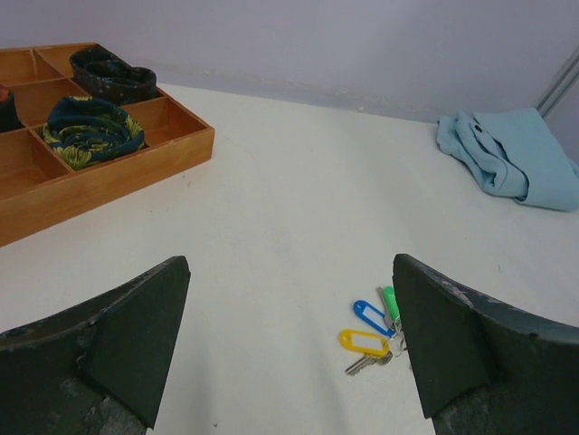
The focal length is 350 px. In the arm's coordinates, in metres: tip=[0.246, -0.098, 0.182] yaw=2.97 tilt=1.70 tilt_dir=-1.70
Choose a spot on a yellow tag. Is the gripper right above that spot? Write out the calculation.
Yellow tag: pixel (368, 343)
Spot straight below the gripper: (228, 409)
Offset right in the image ~ 0.123 m
Offset up in the image ~ 0.068 m
Image right, in the arm's axes = (cos(yaw), sin(yaw)) = (cos(2.97), sin(2.97)) = (-0.985, 0.171)
Image up, in the arm's axes = (-sin(yaw), cos(yaw)) = (-0.171, -0.985)
Move = offset right * image right + offset up * image up = 0.123 * (-0.985, 0.171) + 0.068 * (-0.171, -0.985) = (-0.133, -0.046) m
Target = tip + move = (0.246, -0.098) + (-0.133, -0.046) = (0.113, -0.144) m
Distance to move = sqrt((-0.133)**2 + (-0.046)**2) = 0.141 m
Lined up (within 0.02 m)? 0.141 >= 0.02, so no
